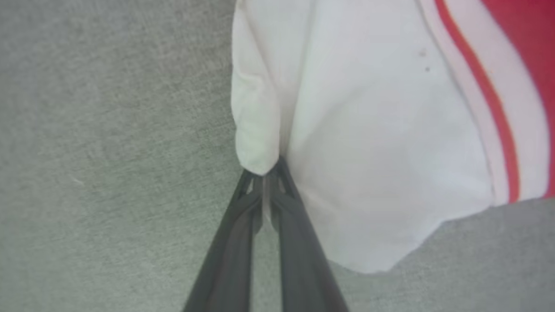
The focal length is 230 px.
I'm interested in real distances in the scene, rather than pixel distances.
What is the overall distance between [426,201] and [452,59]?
0.203ft

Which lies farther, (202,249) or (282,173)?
(202,249)

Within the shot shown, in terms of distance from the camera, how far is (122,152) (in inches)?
4.35

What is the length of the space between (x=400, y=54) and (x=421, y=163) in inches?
1.85

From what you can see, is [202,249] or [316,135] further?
[202,249]

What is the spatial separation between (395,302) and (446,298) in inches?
1.15

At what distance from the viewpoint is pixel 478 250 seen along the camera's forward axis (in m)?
0.116

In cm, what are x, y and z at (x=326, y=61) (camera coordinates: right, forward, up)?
(1.9, 8.9, 3.7)

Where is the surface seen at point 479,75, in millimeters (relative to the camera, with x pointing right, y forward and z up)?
(81, 87, 32)

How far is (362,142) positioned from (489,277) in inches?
4.42

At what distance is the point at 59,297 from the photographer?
0.146 m

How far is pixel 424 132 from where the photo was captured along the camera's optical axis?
0.096 meters

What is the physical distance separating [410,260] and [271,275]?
7.4 cm

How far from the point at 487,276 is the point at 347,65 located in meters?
0.139

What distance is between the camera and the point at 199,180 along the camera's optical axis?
0.112 metres

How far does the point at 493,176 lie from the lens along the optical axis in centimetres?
9.7

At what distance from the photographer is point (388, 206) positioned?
10.6cm

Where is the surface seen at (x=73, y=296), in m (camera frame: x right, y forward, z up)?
(-0.133, 0.145, -0.092)

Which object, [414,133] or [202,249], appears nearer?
[414,133]

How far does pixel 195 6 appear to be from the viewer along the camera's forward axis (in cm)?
8.9

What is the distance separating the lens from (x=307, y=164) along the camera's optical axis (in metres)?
0.103
